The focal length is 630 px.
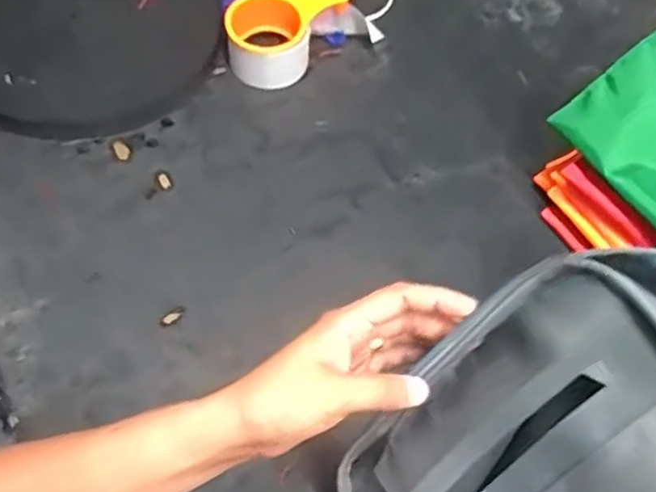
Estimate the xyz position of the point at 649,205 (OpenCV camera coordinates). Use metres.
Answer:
(0.254, -0.031, 0.501)

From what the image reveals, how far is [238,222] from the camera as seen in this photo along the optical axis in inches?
22.44

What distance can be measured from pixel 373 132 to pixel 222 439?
1.338 ft

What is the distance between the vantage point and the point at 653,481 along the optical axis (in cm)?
28.6

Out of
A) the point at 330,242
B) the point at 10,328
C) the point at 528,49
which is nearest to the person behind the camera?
the point at 10,328

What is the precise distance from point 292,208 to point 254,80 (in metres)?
0.153

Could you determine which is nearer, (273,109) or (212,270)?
(212,270)

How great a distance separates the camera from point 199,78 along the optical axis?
2.172 ft

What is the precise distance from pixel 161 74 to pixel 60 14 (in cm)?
13.1

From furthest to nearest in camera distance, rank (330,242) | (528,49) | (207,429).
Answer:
(528,49) → (330,242) → (207,429)

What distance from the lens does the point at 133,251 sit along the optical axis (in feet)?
1.798

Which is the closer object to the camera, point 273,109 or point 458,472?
point 458,472

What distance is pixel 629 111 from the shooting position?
52.2 cm

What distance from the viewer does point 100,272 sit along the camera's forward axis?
536mm

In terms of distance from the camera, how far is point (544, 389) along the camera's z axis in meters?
0.327

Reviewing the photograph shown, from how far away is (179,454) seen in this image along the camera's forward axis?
1.066 ft

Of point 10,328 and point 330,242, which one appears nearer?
point 10,328

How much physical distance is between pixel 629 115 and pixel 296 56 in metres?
0.314

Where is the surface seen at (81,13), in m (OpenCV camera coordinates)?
(-0.251, -0.234, 0.677)

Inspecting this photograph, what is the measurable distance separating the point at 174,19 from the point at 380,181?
0.280 meters

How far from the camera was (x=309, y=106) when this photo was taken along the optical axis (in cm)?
66.4

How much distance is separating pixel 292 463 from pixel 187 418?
15.0cm

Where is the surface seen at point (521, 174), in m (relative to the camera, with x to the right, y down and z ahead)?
(0.188, -0.068, 0.621)
